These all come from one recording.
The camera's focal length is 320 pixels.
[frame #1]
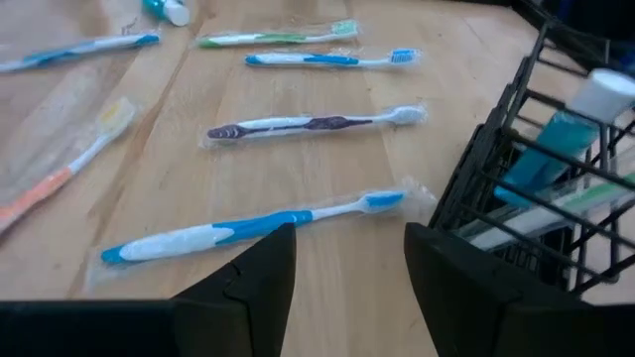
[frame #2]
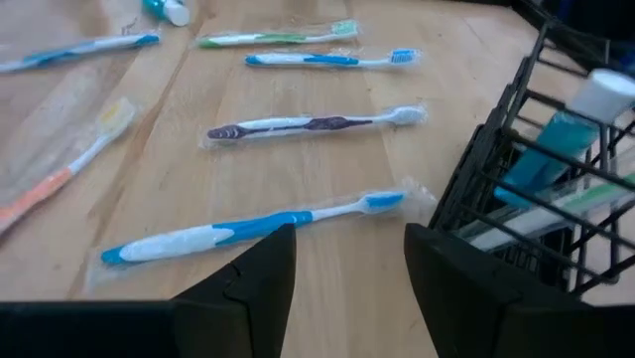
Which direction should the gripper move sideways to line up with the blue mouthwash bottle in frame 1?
right
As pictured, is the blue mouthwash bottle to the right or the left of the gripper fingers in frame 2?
right
